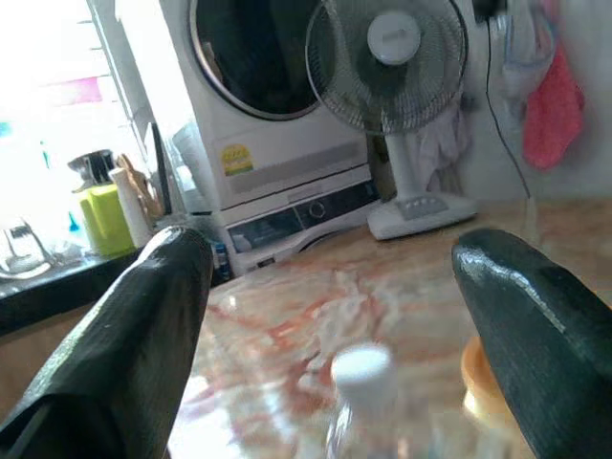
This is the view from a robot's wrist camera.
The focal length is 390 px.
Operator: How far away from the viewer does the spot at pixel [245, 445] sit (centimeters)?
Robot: 34.6
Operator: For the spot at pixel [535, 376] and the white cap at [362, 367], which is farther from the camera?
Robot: white cap at [362, 367]
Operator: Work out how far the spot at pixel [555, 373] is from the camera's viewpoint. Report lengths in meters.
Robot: 0.065
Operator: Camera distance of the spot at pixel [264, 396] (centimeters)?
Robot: 41.2
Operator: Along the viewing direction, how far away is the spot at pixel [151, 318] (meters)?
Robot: 0.066
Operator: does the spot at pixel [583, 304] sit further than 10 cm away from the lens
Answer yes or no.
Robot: no
